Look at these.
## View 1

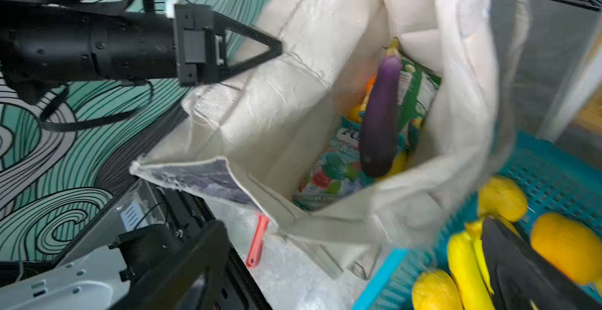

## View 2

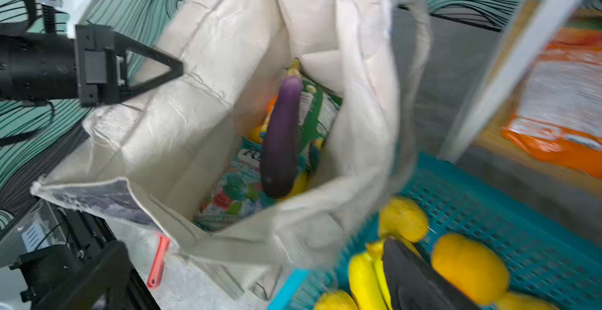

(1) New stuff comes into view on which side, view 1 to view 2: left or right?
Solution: right
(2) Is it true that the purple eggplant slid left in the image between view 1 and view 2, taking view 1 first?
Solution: yes
